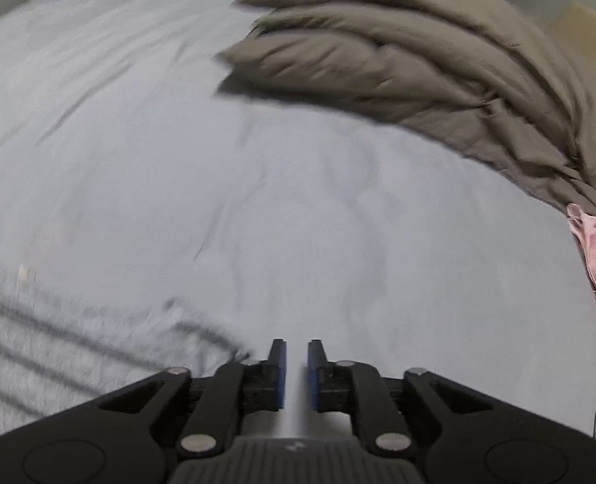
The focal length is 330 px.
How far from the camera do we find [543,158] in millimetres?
361

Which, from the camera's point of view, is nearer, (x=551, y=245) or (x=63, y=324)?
(x=63, y=324)

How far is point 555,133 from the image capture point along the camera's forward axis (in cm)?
35.3

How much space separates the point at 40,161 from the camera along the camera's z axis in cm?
21.6

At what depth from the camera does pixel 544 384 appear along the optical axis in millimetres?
220

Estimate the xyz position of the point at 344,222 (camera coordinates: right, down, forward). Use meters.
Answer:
(0.037, -0.016, 0.266)

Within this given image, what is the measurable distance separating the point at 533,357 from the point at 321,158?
0.909ft

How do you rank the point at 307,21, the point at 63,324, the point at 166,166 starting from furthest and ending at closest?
the point at 307,21 > the point at 166,166 > the point at 63,324

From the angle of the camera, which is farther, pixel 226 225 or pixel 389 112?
pixel 389 112

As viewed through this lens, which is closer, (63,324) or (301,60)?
(63,324)

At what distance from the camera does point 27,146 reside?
222 mm

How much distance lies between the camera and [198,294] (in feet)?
0.617

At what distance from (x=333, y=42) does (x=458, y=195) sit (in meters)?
0.215

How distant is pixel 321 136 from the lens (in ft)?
1.075

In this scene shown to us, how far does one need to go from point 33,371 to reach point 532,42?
0.651m

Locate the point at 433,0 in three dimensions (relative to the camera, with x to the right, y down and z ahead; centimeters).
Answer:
(16.5, -30.2, 30.2)

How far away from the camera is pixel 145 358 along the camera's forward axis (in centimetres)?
13.7

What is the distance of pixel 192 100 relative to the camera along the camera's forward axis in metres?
0.317

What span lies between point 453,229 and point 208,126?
0.847ft

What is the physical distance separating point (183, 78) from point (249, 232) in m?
0.239

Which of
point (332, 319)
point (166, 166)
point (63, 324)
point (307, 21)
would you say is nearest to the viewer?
point (63, 324)

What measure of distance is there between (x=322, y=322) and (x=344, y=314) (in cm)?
1.8

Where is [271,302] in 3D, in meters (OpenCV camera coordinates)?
(-0.016, 0.037, 0.203)
